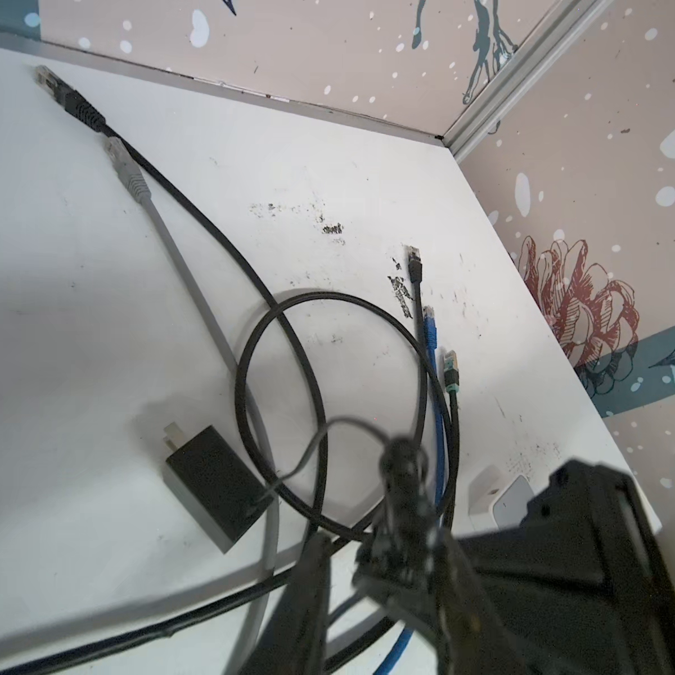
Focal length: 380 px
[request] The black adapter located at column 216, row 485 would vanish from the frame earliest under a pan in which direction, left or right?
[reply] right
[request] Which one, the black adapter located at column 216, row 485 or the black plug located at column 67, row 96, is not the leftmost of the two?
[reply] the black adapter
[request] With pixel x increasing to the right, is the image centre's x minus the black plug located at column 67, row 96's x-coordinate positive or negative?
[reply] positive
